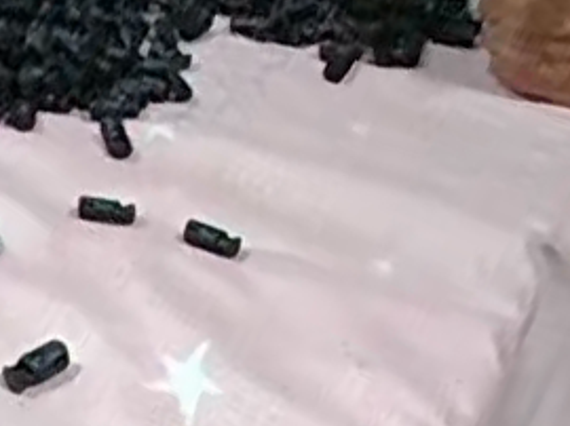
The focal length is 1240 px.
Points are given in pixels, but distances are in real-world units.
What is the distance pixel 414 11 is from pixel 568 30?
4.54 inches

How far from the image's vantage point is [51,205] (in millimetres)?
590

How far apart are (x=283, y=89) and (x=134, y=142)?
11.0 centimetres

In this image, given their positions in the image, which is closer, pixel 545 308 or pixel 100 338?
pixel 100 338

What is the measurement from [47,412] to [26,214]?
0.137 meters

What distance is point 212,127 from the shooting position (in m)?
0.664

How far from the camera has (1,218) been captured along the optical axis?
573 millimetres

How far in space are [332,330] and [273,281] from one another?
0.044 meters

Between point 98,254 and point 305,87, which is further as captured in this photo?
point 305,87

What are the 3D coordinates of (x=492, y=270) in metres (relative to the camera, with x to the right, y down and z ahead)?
(0.094, 0.026, 0.567)

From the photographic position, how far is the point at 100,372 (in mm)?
492

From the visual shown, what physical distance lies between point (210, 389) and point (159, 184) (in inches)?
5.82

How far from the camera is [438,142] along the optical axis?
66.4cm

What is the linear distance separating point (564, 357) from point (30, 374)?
0.808 ft

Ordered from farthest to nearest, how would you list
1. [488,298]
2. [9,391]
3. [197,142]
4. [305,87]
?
[305,87] → [197,142] → [488,298] → [9,391]

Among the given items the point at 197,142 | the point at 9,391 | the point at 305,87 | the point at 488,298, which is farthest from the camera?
the point at 305,87

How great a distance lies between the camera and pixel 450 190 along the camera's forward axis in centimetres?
62.3

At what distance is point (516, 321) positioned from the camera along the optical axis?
0.539 meters

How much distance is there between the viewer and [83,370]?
49.0 centimetres

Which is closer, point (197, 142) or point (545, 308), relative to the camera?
point (545, 308)

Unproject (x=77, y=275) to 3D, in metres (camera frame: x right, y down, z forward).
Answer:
(-0.091, 0.027, 0.539)

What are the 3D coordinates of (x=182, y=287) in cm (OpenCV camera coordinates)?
(-4.5, 3.3, 54.2)

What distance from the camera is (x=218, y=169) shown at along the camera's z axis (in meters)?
0.619
